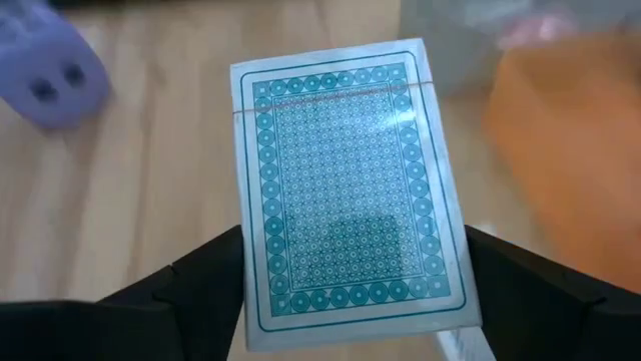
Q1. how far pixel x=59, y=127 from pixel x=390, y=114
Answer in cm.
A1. around 33.6 centimeters

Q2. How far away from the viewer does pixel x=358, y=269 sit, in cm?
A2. around 9.5 centimeters

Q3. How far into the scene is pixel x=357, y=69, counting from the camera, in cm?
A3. around 10.7 centimeters

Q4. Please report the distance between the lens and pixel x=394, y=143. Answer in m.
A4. around 0.102 meters

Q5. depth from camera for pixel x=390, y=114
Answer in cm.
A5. around 10.4 centimeters

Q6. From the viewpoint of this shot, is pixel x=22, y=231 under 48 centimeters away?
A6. yes

